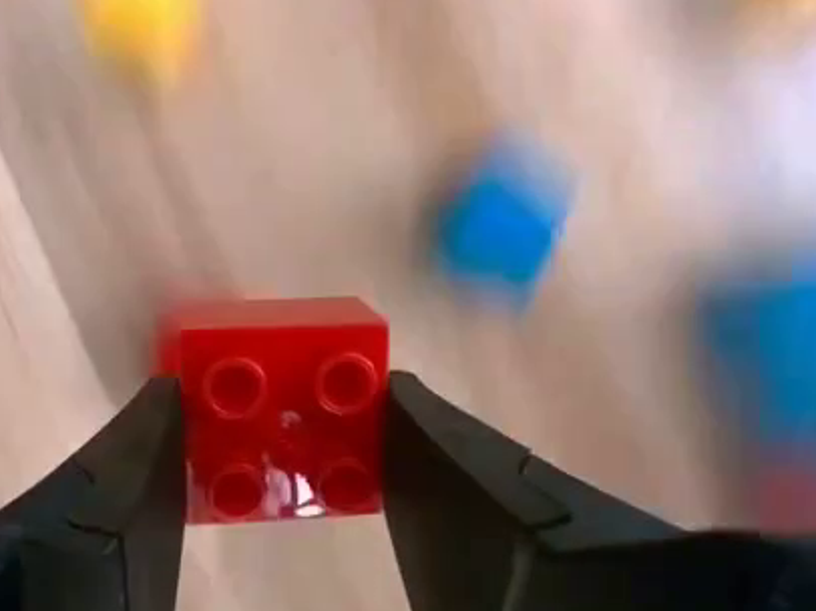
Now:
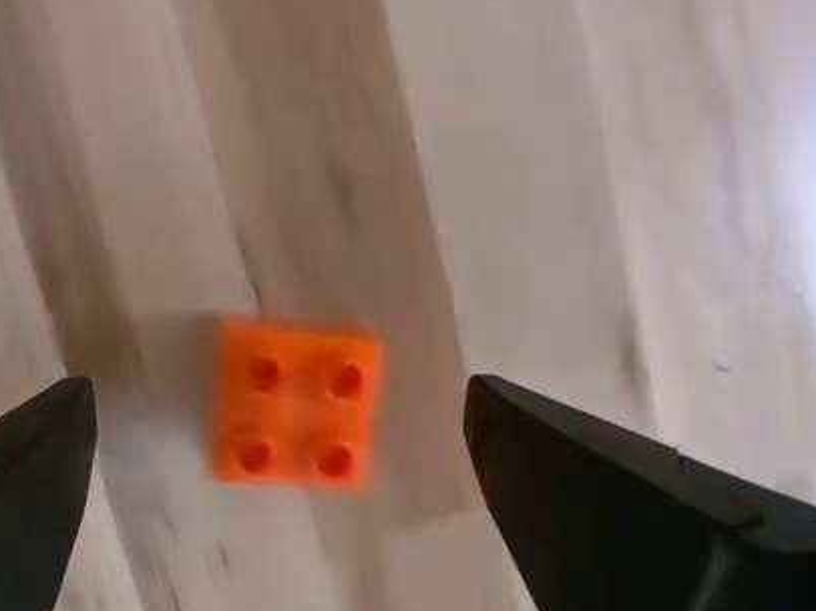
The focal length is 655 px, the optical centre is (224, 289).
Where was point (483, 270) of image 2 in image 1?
out of view
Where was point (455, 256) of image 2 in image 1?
out of view
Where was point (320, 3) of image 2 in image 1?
out of view
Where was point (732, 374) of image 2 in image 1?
out of view
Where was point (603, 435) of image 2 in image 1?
on the gripper
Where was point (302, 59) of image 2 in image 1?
out of view
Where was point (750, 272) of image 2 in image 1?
out of view
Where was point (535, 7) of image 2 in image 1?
out of view
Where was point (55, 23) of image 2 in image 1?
out of view
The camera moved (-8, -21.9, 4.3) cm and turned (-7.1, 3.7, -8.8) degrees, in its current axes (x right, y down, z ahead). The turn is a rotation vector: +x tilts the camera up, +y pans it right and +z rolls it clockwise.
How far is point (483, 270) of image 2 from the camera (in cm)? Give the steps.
In image 1: out of view, so can't triangulate
Depth ≈ 15.1 cm
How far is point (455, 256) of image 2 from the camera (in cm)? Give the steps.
In image 1: out of view, so can't triangulate
Depth ≈ 15.0 cm
